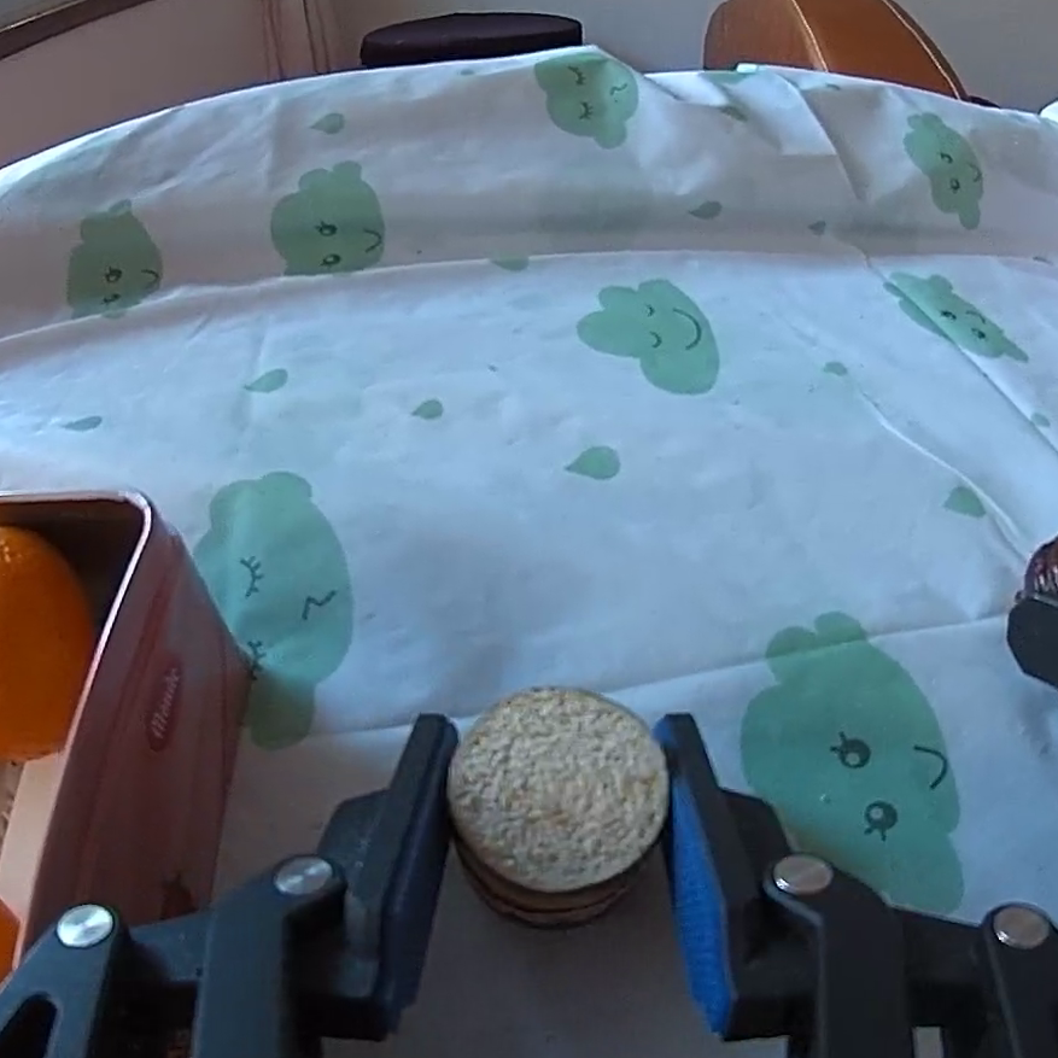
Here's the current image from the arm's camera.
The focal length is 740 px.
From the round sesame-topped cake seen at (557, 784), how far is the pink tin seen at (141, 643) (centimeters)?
6.8 centimeters

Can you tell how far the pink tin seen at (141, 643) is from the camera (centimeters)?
10.2 centimeters from the camera.

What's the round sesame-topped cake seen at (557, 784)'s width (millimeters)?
Maybe 32 millimeters.

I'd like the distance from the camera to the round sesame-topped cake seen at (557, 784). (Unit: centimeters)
10.1 centimeters from the camera.

